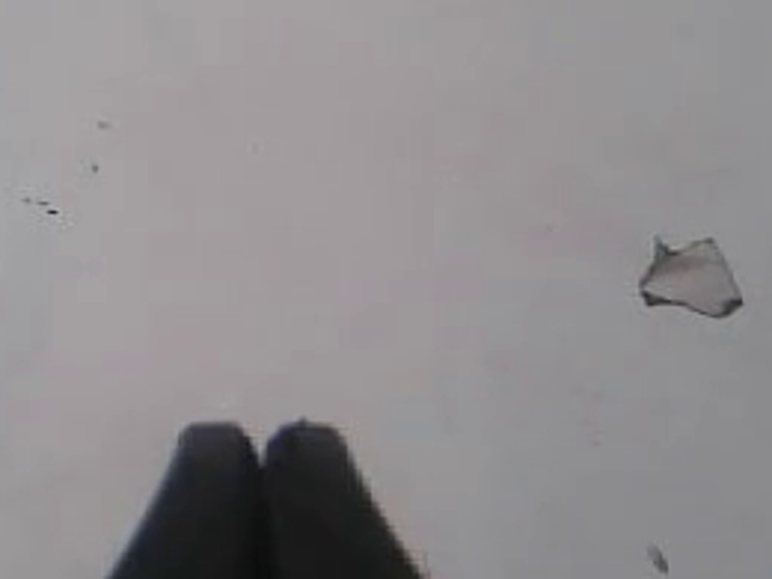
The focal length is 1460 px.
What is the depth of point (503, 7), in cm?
38.2
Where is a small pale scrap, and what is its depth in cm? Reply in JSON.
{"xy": [690, 274], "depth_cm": 31.3}
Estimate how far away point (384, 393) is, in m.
0.29
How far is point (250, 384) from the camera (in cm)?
29.0
